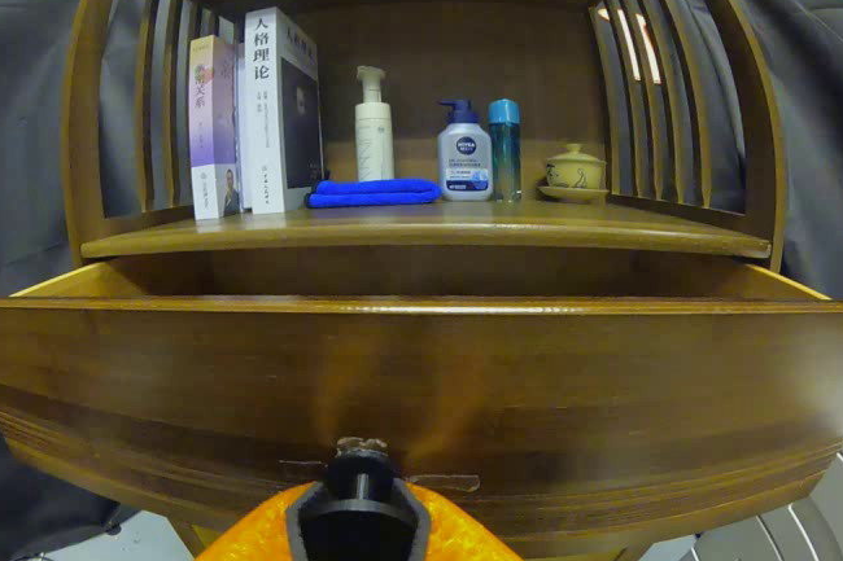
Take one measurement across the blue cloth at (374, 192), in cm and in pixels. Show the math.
Physical size ≈ 13.3 cm
Edge pixels: (308, 195), (438, 190)
Size in the image = √((438 − 308)² + (195 − 190)²) = 130 px
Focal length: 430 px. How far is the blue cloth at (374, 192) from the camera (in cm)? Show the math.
Distance = focal length × physical size / size in the image = 430 × 13.3 / 130 = 44.0 cm
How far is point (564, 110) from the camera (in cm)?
47.7
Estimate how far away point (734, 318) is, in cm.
10.0
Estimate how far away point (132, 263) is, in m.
0.321
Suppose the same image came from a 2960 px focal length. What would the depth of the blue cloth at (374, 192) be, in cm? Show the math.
Distance = focal length × physical size / size in the image = 2960 × 13.3 / 130 = 302.8 cm
